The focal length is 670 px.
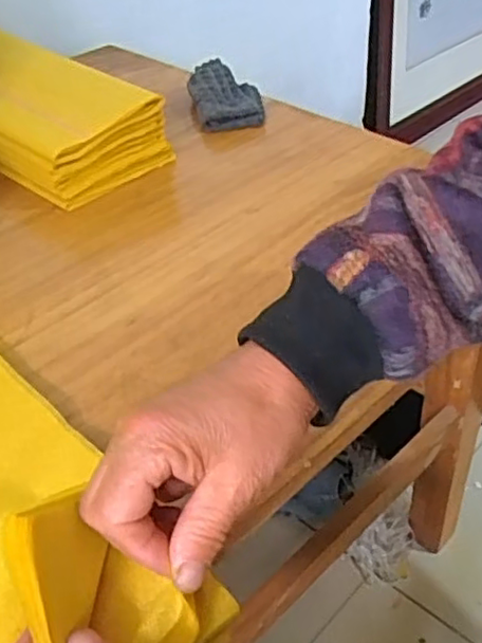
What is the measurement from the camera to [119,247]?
1.781 ft

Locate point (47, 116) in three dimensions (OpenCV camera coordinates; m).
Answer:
(-0.166, -0.175, 0.605)

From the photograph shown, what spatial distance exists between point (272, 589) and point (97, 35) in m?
0.91

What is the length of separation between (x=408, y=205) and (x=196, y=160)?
37.1 centimetres

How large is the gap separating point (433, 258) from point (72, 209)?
0.37m

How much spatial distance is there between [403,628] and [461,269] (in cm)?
58.5

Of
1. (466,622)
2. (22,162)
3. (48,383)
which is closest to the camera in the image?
(48,383)

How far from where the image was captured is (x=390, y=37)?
1455 mm

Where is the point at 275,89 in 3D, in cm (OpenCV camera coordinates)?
(7.3, -45.9, 137.5)

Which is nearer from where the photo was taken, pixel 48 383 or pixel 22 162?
pixel 48 383

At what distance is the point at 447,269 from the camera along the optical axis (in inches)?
12.40

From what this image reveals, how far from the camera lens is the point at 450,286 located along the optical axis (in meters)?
0.32

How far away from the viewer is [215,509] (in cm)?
28.3

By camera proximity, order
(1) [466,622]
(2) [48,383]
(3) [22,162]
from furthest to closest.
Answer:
(1) [466,622], (3) [22,162], (2) [48,383]

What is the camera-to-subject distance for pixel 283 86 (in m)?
1.38

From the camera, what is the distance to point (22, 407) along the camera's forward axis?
0.40 m

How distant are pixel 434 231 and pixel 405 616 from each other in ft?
1.96

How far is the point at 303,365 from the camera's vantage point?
30.3 cm

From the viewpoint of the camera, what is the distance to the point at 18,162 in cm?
60.2

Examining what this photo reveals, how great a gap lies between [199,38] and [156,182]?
0.69 m

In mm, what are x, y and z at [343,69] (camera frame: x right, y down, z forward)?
(216, -519, 1425)
